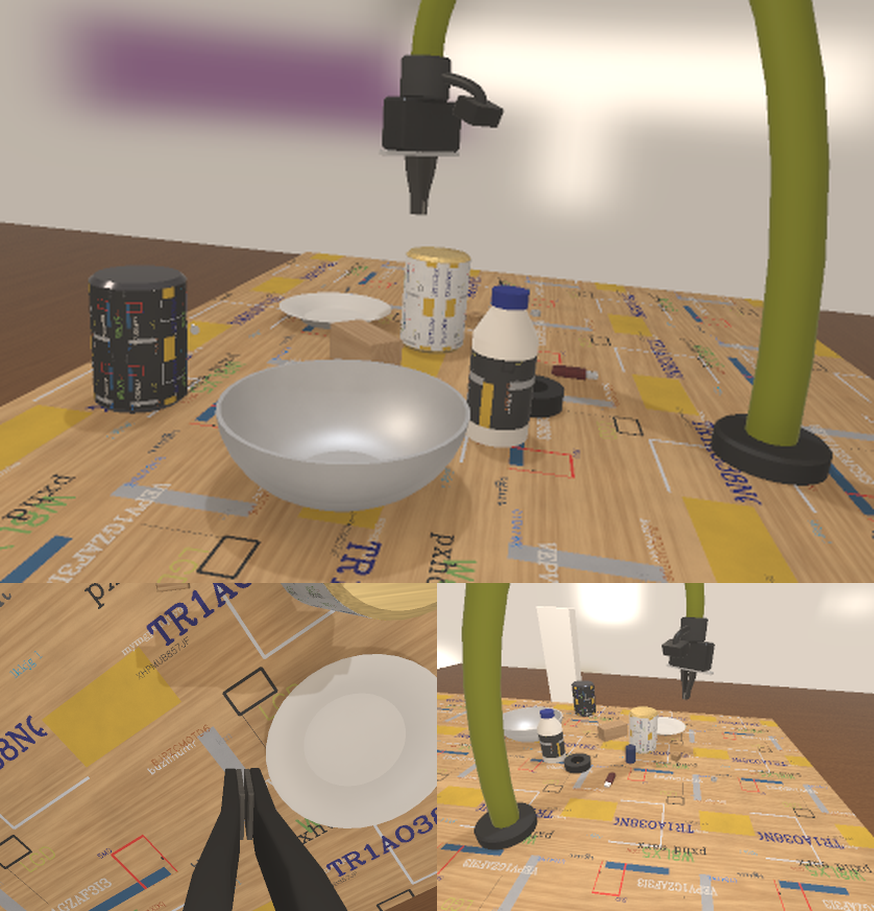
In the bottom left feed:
Q1. what is distance of the plate at (362, 741) to the camera
A1. 27 centimeters

Q2. What depth does the camera see pixel (410, 815) at?
A2. 31 centimeters

Q3. How far into the scene is pixel (87, 832), counting from the camera?
A3. 32 centimeters

